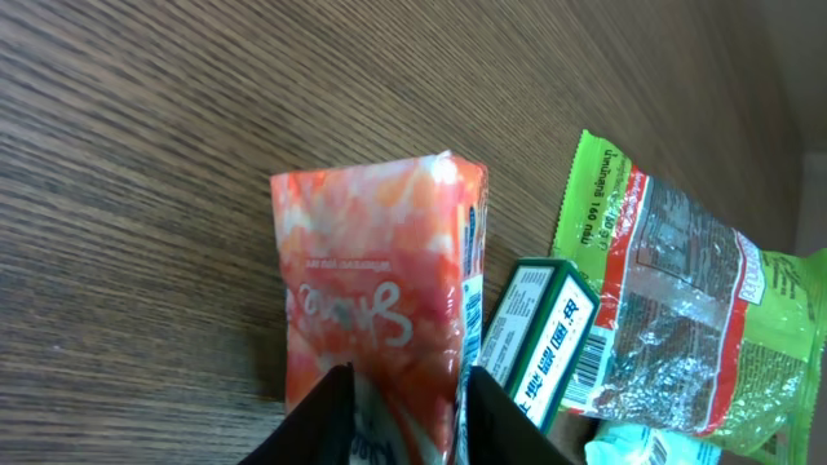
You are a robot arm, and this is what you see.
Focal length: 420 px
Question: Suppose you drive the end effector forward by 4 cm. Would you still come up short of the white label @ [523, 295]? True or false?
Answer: true

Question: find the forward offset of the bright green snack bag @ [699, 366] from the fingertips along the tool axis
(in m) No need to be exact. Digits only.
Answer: 0.09

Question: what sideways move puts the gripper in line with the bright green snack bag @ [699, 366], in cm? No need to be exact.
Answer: right: 14

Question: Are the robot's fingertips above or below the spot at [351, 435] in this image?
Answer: above

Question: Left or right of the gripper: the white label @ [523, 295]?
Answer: right

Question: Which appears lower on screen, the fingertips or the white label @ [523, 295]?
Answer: the fingertips

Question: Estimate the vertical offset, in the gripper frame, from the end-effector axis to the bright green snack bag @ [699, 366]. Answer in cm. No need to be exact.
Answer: down: 7

